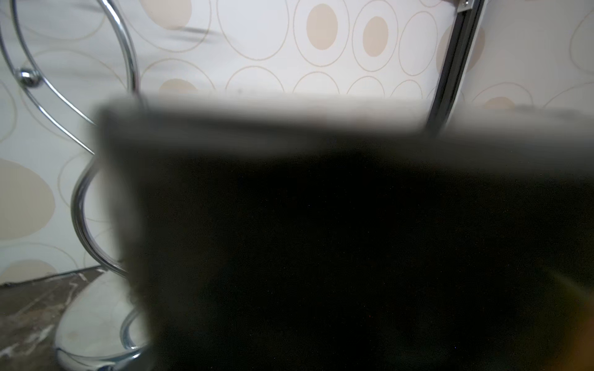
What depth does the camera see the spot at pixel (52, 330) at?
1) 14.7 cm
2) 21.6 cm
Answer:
2
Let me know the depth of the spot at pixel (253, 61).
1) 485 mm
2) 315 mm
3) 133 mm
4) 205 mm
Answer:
2
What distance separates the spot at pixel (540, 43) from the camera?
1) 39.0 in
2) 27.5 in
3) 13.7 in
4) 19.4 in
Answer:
3
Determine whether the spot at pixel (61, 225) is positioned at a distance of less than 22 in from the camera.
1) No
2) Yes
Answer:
2
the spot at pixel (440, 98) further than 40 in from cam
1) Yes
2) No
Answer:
2
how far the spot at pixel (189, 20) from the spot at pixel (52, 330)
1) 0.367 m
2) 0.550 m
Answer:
1
